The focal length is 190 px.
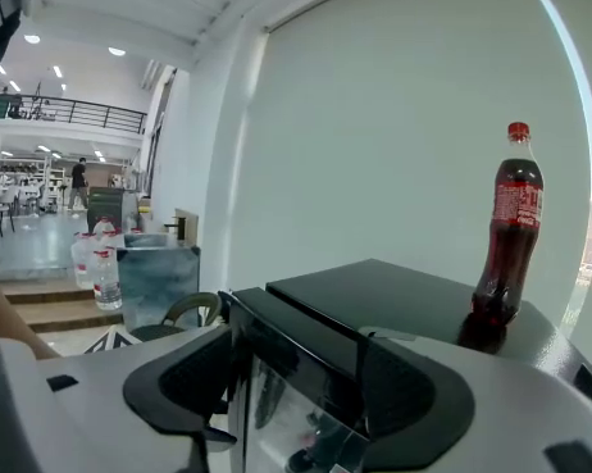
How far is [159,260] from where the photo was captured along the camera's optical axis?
38.94 inches

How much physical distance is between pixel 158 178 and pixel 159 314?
2.051 meters

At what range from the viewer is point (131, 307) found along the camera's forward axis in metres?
0.881

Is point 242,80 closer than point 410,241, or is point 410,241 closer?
point 410,241

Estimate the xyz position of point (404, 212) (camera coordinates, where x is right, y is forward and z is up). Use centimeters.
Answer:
(36.4, 60.0, 8.1)

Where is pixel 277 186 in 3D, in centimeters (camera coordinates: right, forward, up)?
(-9.7, 99.4, 26.2)

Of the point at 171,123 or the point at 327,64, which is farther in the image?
the point at 171,123

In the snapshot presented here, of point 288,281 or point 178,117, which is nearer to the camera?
point 288,281

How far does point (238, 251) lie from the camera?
4.068 ft

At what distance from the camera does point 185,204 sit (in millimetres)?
1411

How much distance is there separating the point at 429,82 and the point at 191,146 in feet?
5.196

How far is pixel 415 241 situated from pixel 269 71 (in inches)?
52.18

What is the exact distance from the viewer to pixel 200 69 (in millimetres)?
1431

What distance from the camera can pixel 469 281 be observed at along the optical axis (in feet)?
1.530

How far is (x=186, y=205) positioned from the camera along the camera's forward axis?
1.390 m

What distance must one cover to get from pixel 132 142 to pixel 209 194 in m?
6.004

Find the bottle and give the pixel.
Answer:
(508, 237)

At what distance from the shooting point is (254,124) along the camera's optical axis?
1130 mm
